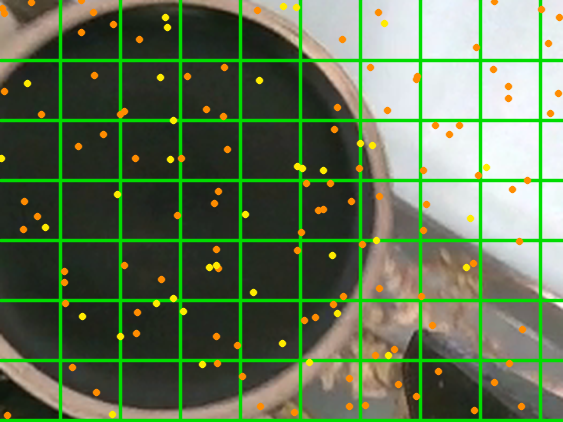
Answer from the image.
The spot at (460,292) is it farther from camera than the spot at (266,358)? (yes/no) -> Yes
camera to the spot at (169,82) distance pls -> 19.1 cm
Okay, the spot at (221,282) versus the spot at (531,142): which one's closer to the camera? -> The spot at (221,282)
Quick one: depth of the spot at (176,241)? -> 18.4 cm
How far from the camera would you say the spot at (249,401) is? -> 17.6 cm
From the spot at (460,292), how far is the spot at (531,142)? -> 6.3 cm
